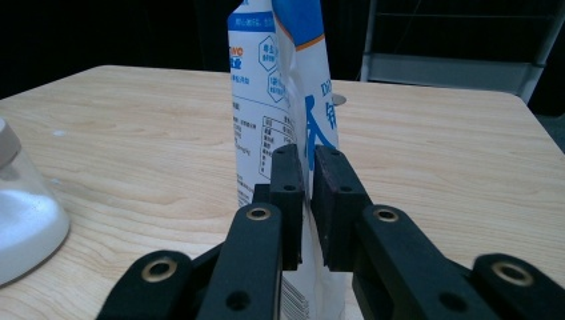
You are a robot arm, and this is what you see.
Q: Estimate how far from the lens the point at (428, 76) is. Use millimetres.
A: Looks like 1441 mm.
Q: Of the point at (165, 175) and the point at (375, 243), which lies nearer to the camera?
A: That would be the point at (375, 243).
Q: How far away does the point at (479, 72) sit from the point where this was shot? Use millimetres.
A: I'd say 1340 mm.
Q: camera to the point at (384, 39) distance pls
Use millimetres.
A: Close to 1447 mm.
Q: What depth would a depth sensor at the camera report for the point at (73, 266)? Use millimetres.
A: Its depth is about 202 mm.
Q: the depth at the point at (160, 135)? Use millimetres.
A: Roughly 358 mm.
